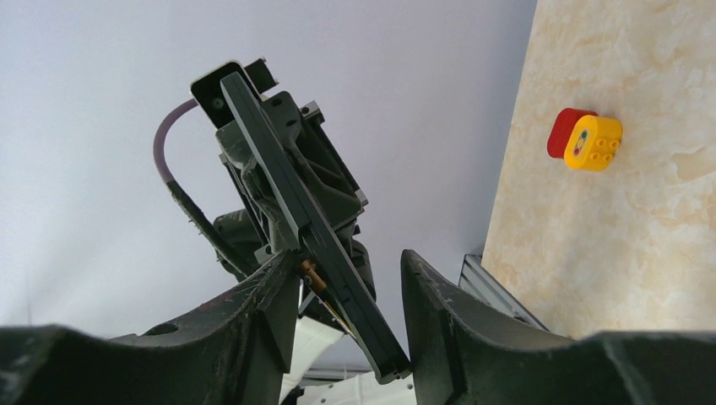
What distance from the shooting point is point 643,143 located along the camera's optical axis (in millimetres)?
372

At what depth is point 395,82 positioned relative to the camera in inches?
25.66

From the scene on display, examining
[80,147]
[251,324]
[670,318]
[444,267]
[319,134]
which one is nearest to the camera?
[251,324]

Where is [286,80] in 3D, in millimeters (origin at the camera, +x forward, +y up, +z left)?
(632, 216, 124)

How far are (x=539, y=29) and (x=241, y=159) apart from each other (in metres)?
0.562

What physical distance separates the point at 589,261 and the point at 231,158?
42.0cm

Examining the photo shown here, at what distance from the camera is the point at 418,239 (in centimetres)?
73.6

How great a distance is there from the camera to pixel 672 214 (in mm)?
336

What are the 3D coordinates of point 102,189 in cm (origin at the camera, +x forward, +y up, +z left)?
(64.3, 2.8, 45.5)

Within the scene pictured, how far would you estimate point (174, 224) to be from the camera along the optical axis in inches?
26.50

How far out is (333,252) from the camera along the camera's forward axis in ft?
0.395

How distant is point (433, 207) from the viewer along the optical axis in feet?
2.367

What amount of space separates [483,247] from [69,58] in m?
0.814

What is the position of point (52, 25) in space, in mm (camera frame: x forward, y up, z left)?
(568, 282, 480)

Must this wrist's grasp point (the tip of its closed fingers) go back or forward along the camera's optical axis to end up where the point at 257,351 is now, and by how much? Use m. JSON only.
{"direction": "back", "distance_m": 0.067}

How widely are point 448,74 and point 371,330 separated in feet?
2.077

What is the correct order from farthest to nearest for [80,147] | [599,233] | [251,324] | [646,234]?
[80,147] > [599,233] > [646,234] > [251,324]

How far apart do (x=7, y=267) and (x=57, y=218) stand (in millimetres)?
138

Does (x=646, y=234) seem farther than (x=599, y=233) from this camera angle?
No

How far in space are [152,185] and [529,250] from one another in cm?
64.4

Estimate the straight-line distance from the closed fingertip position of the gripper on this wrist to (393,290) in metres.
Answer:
0.635

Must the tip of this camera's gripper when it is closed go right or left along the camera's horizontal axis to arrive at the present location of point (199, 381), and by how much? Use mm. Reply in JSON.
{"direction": "left", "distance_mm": 19}

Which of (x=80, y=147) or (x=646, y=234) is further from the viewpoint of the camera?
(x=80, y=147)

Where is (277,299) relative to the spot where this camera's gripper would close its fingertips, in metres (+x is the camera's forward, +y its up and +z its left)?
(-0.049, -0.006, 0.018)

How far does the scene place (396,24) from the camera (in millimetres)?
627

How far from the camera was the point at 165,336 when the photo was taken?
0.063m

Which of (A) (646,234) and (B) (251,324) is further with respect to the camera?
(A) (646,234)
